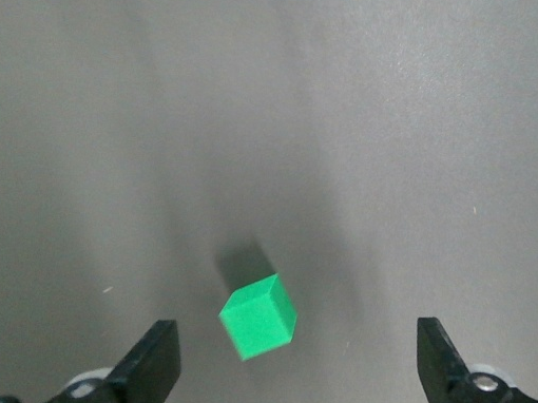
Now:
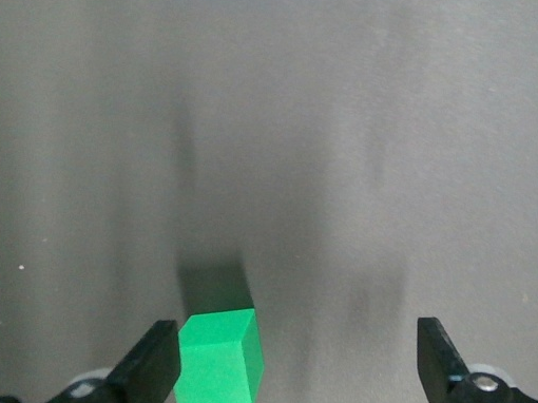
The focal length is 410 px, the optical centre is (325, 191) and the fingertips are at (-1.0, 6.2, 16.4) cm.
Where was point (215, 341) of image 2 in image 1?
[251, 298]
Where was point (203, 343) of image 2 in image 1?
[243, 301]
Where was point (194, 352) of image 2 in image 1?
[238, 309]
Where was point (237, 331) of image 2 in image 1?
[266, 288]
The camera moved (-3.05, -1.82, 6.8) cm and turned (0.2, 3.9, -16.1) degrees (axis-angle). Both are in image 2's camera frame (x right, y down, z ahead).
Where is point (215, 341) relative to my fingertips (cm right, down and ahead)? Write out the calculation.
Same point in image 1: (251, 298)
Lens distortion: small
Corrected for the turn = (251, 298) rotated by (-0.2, -3.9, 16.1) degrees = (194, 272)
Parallax in y = 272 - 341 = -69 px
Pixels from centre = 272 - 191 = 81 px
Depth = (focal length * move down - pixels from centre * move ahead) / parallax = (410 * (-1.82) - 81 * 6.8) / (-69) = (-746.2 - 550.8) / (-69) = -1297 / (-69) = 18.8 cm
Right of the camera = (x - centre x) * depth / focal length = (215 - 325) * 18.8 / 410 = -5.0 cm
Down from the camera = (y - centre y) * depth / focal length = (341 - 191) * 18.8 / 410 = 6.9 cm
From the fingertips = (right, down, depth) - fingertips = (-5.0, 6.9, 18.8) - (-1.0, 6.2, 16.4) = (-4.0, 0.7, 2.4) cm
Would the fingertips close on that exact spot? no
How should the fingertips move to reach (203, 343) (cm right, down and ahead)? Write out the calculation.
Same point in image 1: (243, 301)
Lens distortion: small
Corrected for the turn = (243, 301) rotated by (-0.2, -3.9, 16.1) degrees = (186, 273)
Parallax in y = 273 - 343 = -70 px
Pixels from centre = 273 - 191 = 82 px
Depth = (focal length * move down - pixels from centre * move ahead) / parallax = (410 * (-1.82) - 82 * 6.8) / (-70) = (-746.2 - 557.6) / (-70) = -1303.8 / (-70) = 18.6 cm
Right of the camera = (x - centre x) * depth / focal length = (203 - 325) * 18.6 / 410 = -5.5 cm
Down from the camera = (y - centre y) * depth / focal length = (343 - 191) * 18.6 / 410 = 6.9 cm
From the fingertips = (right, down, depth) - fingertips = (-5.5, 6.9, 18.6) - (-1.0, 6.2, 16.4) = (-4.5, 0.7, 2.2) cm
Would the fingertips close on that exact spot? no
